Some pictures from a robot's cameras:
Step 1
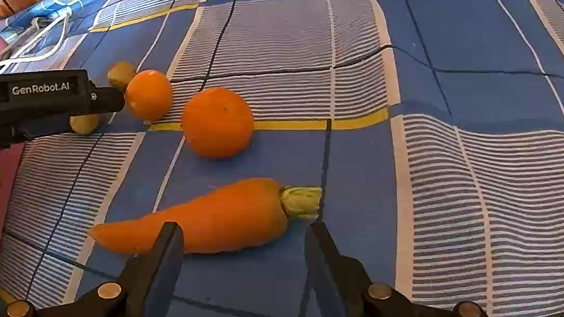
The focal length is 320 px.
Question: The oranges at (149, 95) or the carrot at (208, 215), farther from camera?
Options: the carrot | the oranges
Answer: the oranges

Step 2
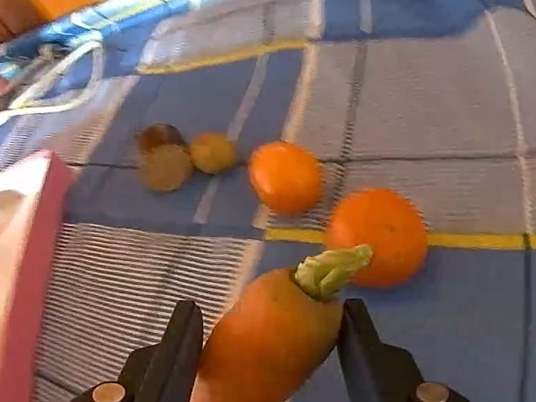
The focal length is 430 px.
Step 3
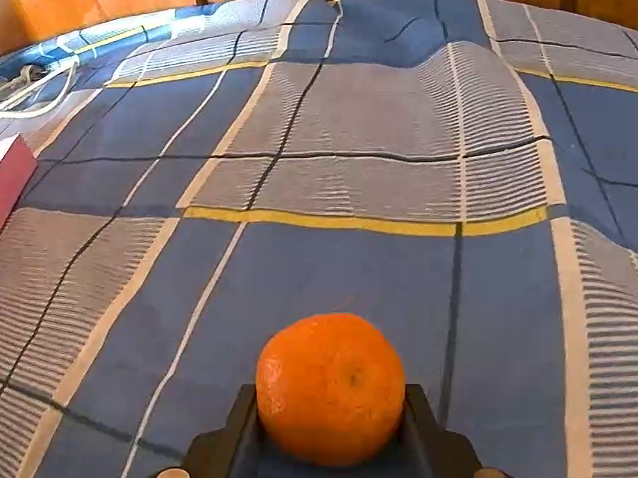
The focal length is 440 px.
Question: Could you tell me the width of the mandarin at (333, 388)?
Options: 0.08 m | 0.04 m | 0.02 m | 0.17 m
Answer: 0.04 m

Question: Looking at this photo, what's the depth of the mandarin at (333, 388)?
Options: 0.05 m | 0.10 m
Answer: 0.10 m

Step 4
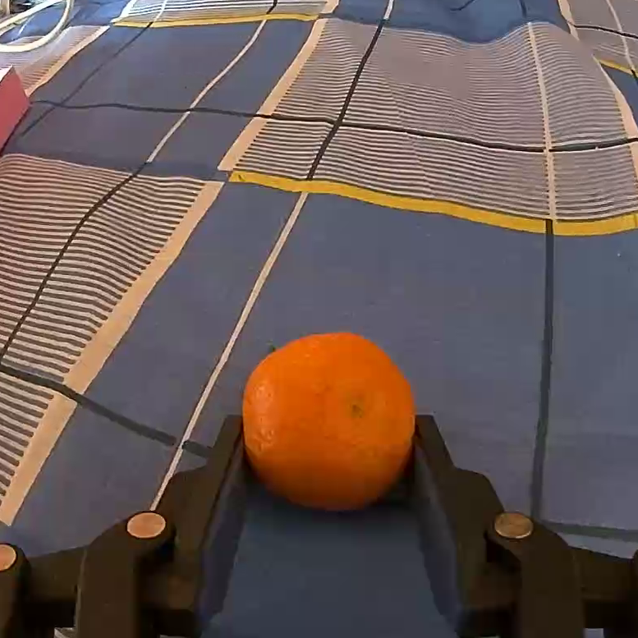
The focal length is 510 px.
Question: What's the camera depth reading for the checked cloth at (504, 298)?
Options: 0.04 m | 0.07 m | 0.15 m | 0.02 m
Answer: 0.15 m

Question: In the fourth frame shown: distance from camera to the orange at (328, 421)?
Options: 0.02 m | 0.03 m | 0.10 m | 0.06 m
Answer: 0.10 m

